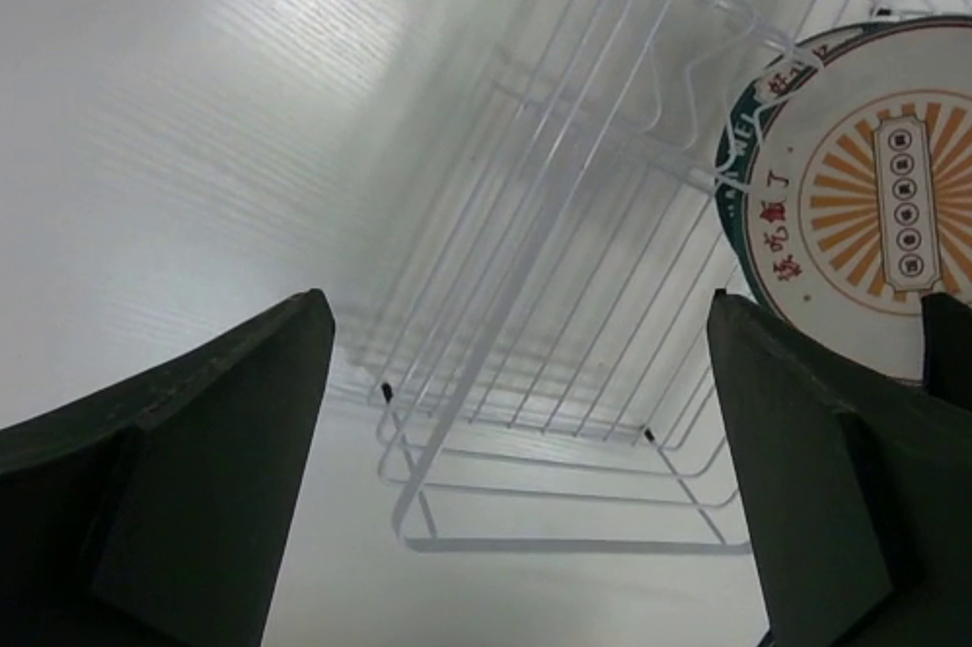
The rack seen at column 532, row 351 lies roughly 0.365 m from the fingertips.
